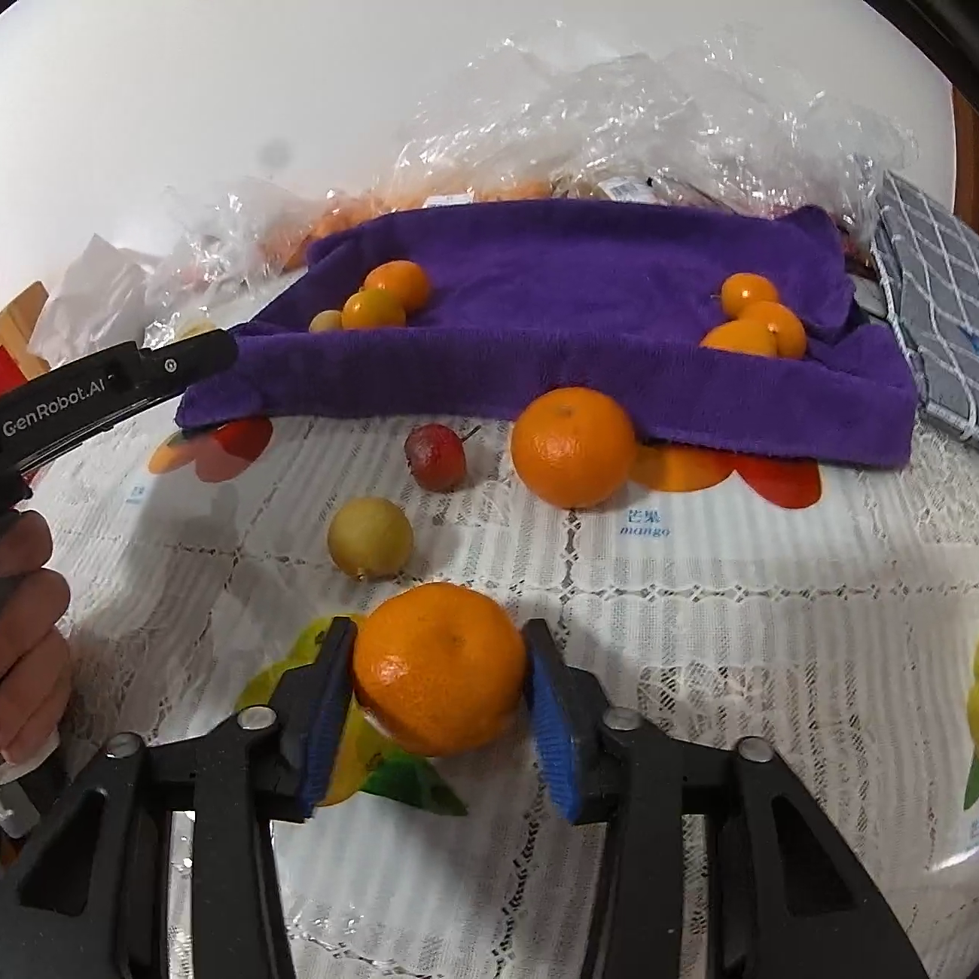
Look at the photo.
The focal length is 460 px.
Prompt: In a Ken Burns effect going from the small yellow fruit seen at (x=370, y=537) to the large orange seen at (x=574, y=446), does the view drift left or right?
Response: right

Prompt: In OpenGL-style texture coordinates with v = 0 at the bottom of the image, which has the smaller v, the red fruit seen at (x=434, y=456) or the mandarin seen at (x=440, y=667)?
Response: the mandarin

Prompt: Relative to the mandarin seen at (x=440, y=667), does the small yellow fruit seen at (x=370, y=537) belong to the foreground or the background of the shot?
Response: the background

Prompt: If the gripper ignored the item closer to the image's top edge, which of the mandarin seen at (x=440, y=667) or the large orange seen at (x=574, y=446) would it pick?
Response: the mandarin

